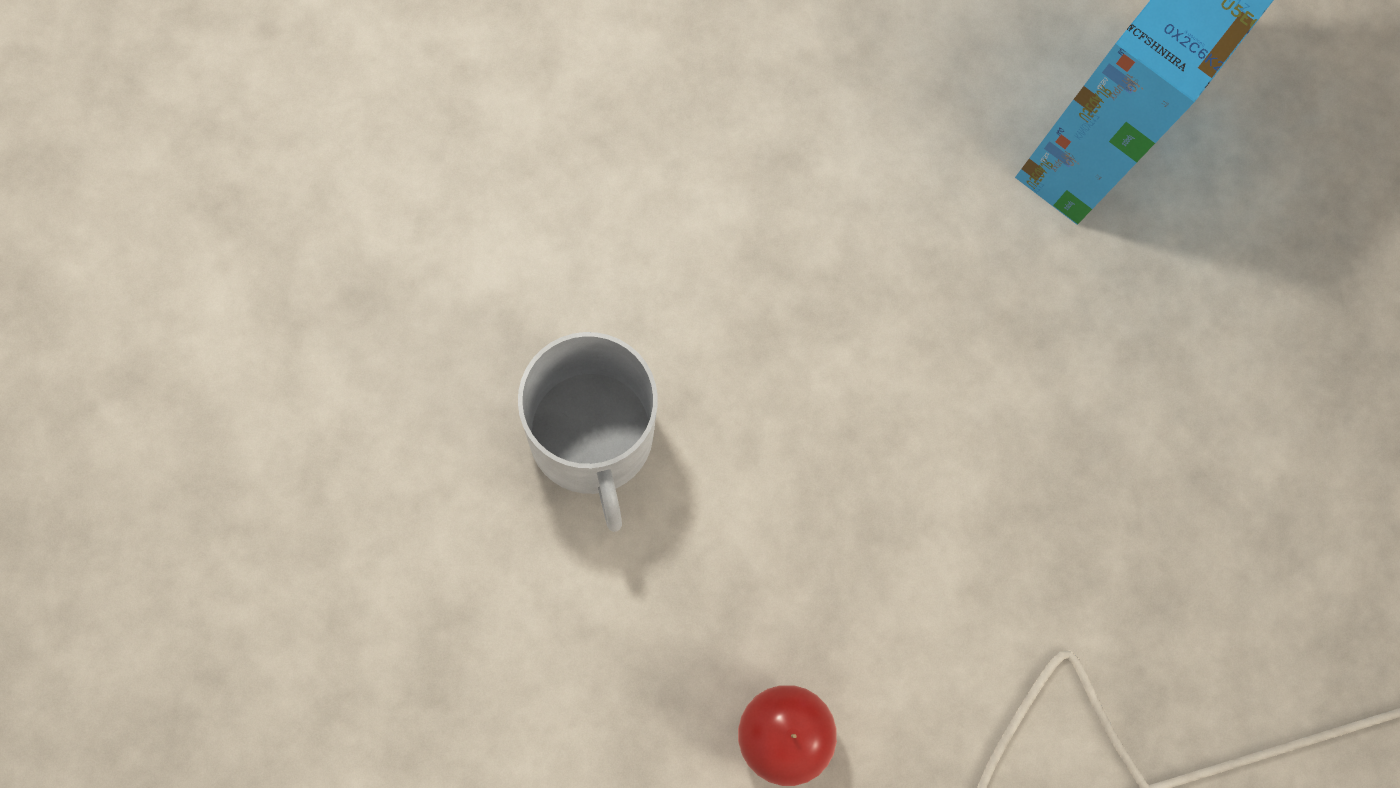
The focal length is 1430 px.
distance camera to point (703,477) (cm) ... 104.9
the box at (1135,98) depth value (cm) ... 92.1
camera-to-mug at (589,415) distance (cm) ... 105.0
